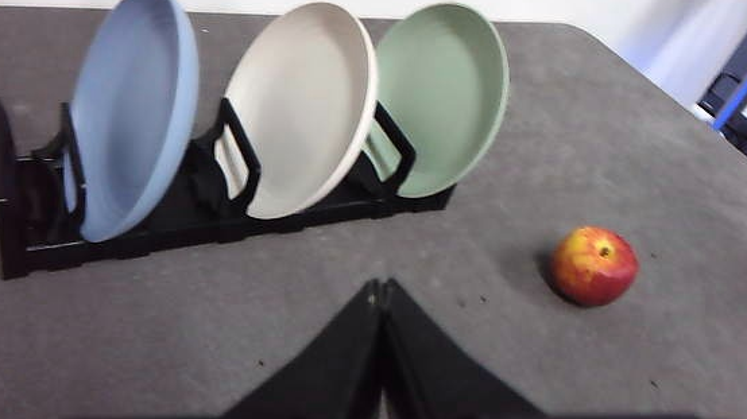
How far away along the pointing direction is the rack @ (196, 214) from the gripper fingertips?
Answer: Looks like 0.379 meters.
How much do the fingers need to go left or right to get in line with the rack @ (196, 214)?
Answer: Should be 0.163 meters to the left.
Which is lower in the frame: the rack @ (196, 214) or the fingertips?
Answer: The fingertips are lower in the frame.
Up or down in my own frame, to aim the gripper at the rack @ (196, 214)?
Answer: Move the gripper down.
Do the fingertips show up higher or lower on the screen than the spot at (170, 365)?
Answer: In the camera image, the fingertips appear higher than the spot at (170, 365).
